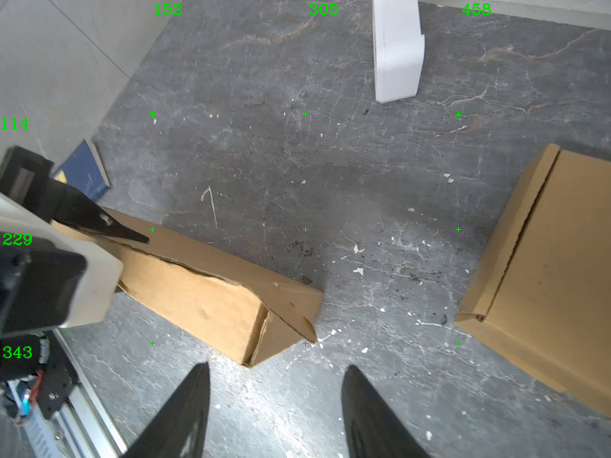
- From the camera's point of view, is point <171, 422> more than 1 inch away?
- Yes
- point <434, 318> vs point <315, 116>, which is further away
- Point <315, 116> sits farther back.
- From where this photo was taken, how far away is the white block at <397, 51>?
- 11.4 inches or so.
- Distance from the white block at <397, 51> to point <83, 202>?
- It's about 12.7 inches.
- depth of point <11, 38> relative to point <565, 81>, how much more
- Depth difference is 3.4 inches.
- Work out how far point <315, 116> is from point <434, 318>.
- Somewhere around 11.2 inches.
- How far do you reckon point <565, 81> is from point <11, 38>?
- The distance is about 32.8 inches.
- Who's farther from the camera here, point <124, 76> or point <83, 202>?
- Point <124, 76>, it's more distant.
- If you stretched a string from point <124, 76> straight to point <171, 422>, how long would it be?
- Best guess: 30.2 inches.
